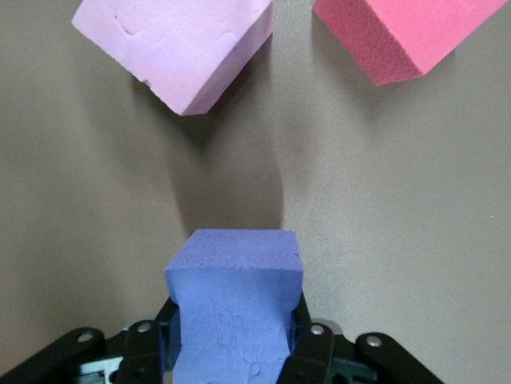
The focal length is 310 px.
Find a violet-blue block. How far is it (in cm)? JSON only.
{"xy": [235, 280], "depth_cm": 12.9}
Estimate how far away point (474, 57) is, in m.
0.180
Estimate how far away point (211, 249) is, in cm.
14.7
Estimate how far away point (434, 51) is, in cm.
12.6
